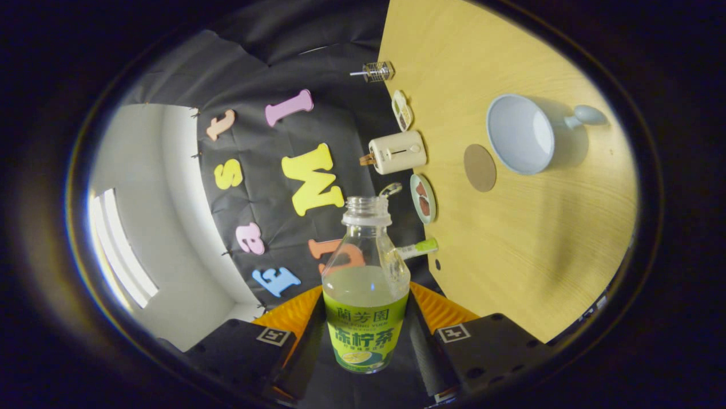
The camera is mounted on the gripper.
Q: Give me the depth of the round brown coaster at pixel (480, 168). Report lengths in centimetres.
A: 31.9
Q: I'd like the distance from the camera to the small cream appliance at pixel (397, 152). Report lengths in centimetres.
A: 55.7
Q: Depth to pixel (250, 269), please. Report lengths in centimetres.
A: 105.8
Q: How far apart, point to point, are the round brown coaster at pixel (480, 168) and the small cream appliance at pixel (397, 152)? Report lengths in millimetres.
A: 290
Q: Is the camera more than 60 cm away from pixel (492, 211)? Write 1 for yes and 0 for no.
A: 0
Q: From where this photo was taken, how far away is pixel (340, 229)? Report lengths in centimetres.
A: 93.9
